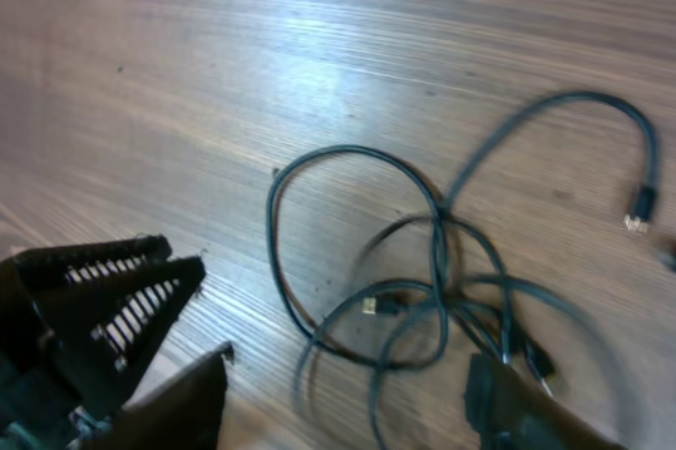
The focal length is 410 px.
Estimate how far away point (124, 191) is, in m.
0.441
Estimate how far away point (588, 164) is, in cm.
26.7
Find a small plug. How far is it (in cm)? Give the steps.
Pixel: (639, 217)
Edges: (634, 231), (648, 185)
Size in the image = sqrt((648 - 634)^2 + (231 - 185)^2) = 48 px
Actual size ≈ 3.0 cm
Distance = focal length * actual size / size in the image = 410 * 3.0 / 48 = 25.6 cm
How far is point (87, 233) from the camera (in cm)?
47.9
